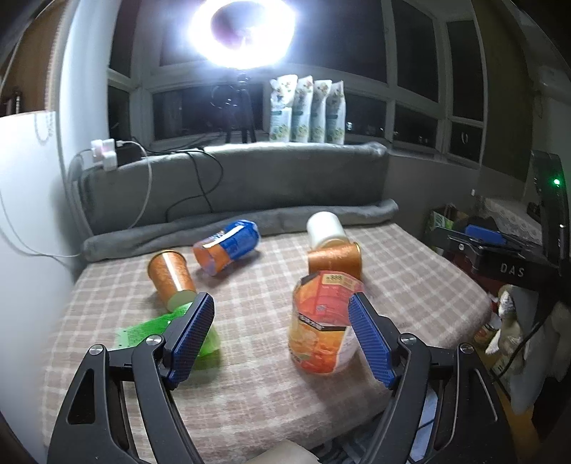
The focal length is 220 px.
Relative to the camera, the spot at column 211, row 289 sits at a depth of 34.9 centimetres.
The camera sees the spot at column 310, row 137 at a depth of 66.2 centimetres.
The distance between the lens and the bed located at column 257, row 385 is 20.5 centimetres.
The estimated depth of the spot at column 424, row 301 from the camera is 30.6 centimetres.
